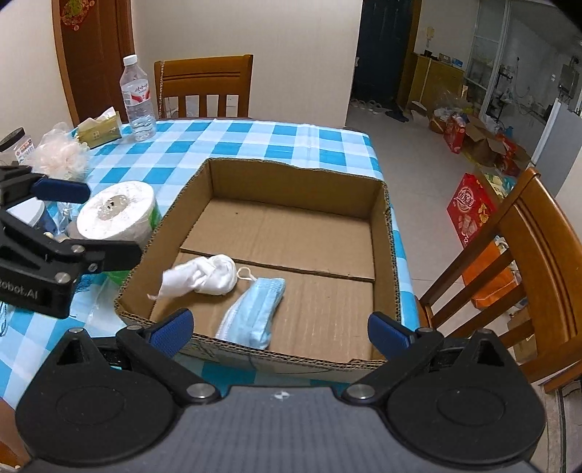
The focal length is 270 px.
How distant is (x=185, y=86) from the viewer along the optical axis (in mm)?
841

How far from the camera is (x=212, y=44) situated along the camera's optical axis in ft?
5.175

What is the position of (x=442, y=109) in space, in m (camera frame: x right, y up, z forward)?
(2.070, 1.821, 2.705)

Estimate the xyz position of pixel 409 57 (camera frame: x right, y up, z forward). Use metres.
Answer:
(1.702, 2.587, 2.660)

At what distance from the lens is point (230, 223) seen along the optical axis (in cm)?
36.8

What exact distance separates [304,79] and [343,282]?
198.0cm

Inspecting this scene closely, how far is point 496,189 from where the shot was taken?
1265 millimetres

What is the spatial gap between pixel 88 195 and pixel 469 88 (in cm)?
427.4

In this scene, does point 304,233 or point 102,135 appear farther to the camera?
point 102,135

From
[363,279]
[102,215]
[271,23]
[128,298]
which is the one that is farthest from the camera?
[271,23]

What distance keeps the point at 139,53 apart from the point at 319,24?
147.4 centimetres

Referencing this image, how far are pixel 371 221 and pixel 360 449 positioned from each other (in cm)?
35.7

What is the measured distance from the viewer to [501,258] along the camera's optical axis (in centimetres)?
44.6

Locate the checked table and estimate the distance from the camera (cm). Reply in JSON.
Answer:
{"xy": [255, 138], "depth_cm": 56.7}

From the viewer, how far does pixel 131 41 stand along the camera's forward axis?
1437mm

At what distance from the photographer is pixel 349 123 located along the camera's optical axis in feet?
8.154

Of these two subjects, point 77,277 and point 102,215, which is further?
point 102,215

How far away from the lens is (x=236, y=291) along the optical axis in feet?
0.980
